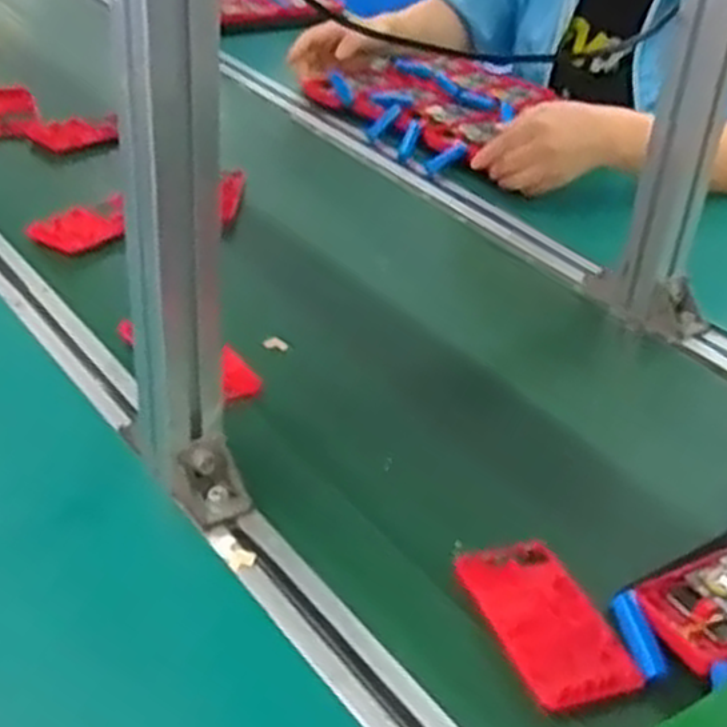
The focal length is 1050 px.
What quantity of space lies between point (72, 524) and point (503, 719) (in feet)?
0.899

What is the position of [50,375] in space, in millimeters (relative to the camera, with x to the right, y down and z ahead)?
(-221, 9, 749)

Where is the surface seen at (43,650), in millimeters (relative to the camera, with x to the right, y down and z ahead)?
(-168, 150, 549)

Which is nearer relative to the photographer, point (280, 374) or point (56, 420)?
point (56, 420)

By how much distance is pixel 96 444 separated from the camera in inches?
26.81

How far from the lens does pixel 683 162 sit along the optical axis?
82.4cm

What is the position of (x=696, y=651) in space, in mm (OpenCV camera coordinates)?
(180, 155, 555)

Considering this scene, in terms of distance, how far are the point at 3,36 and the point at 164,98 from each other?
1526 millimetres

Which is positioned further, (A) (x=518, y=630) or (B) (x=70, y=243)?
(B) (x=70, y=243)

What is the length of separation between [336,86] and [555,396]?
0.565m

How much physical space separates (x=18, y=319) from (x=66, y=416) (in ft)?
0.449

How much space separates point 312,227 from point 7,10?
1.162 metres

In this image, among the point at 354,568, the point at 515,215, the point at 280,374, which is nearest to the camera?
the point at 354,568

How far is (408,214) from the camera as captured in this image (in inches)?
40.72

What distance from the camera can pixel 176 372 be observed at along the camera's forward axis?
618 millimetres

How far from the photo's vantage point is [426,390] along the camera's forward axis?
80.1cm

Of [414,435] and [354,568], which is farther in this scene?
[414,435]

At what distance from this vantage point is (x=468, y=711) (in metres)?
0.570

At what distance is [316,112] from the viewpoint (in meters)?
1.246

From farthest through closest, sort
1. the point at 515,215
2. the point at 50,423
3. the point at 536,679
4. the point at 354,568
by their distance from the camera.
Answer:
the point at 515,215 → the point at 50,423 → the point at 354,568 → the point at 536,679

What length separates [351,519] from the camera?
669 millimetres

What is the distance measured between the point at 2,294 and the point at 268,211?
0.905ft

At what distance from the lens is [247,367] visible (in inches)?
30.33
